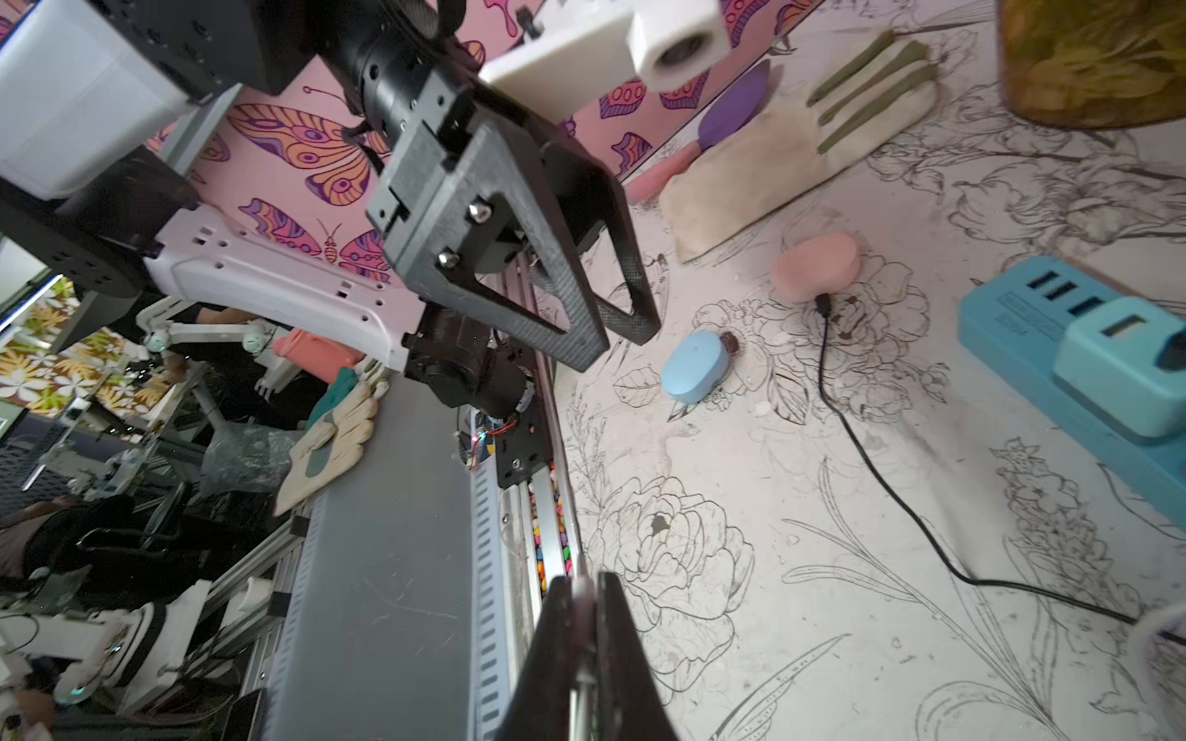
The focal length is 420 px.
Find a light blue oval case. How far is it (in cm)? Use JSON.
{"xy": [698, 364], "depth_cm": 33.6}
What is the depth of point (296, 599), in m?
0.597
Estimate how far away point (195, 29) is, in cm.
16.4
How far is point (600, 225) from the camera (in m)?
0.208
